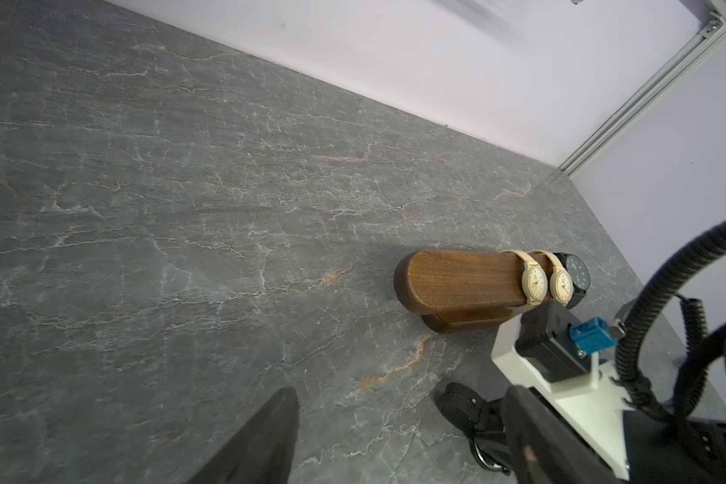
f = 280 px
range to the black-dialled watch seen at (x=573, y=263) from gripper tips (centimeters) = 30
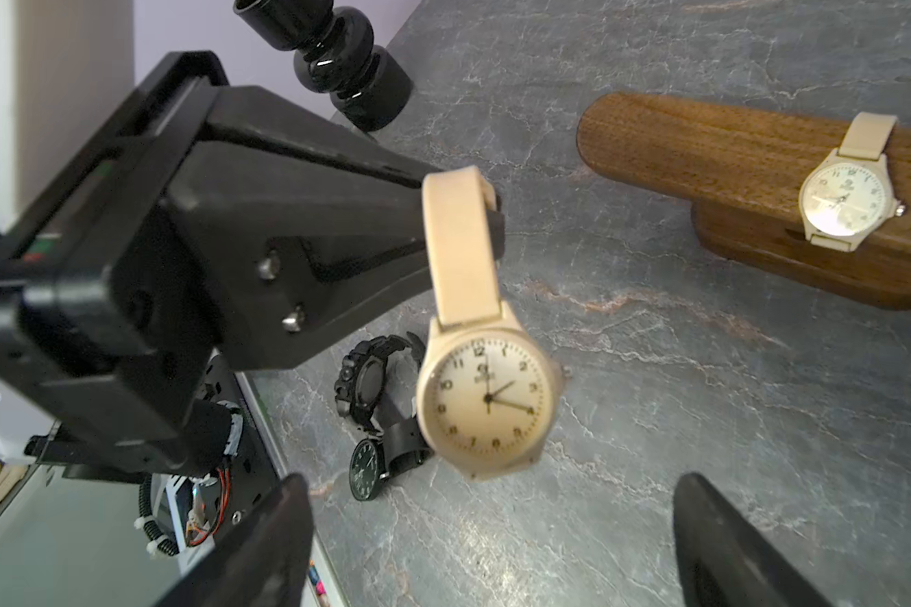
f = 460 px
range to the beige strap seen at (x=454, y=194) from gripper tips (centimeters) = 6
